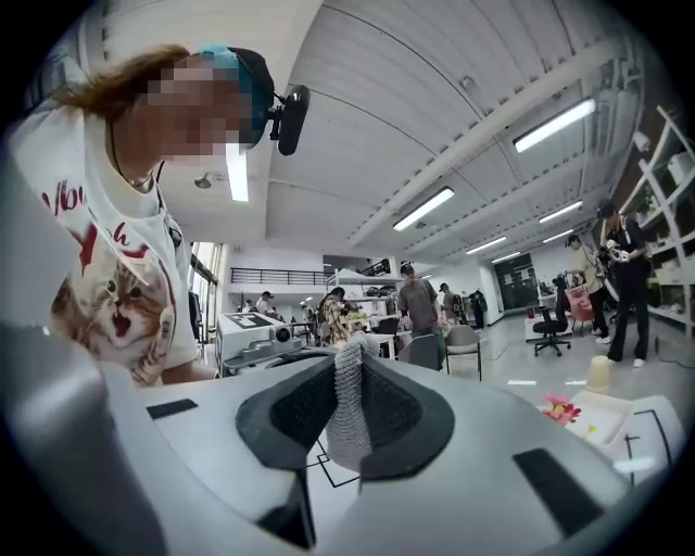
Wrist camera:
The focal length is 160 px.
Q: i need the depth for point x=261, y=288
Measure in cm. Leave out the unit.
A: 615.1
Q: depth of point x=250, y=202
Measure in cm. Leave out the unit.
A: 228.9
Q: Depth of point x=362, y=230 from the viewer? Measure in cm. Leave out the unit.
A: 346.1
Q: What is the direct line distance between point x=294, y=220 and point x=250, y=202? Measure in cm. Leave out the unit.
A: 90.8
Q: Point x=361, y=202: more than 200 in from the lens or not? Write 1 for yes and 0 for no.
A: 0
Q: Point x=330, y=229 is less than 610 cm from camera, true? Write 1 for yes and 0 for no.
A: 1
